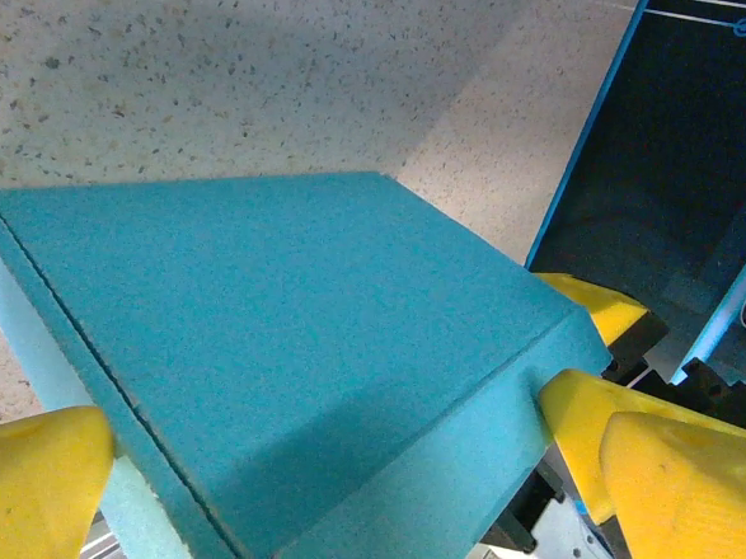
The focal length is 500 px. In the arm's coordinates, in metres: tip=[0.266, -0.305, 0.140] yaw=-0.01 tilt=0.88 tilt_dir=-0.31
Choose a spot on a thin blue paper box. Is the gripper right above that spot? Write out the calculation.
Thin blue paper box: at (314, 362)
Spot straight below the gripper: (106, 234)
Error right in the picture ≈ 0.016 m
Error up in the picture ≈ -0.019 m
Picture right, in the arm's axes = (cos(yaw), sin(yaw)) = (cos(-0.01), sin(-0.01)) = (1.000, -0.010)
Picture up, in the arm's axes = (-sin(yaw), cos(yaw)) = (0.010, 1.000)
Move = error right × picture right + error up × picture up = 0.016 × (1.000, -0.010) + (-0.019) × (0.010, 1.000) = (0.016, -0.019) m
Goal = tip + move = (0.266, -0.305) + (0.016, -0.019) = (0.282, -0.324) m
Distance to move = √(0.016² + (-0.019)²) = 0.025 m
Lined up (within 0.02 m)? 0.025 ≥ 0.02, so no
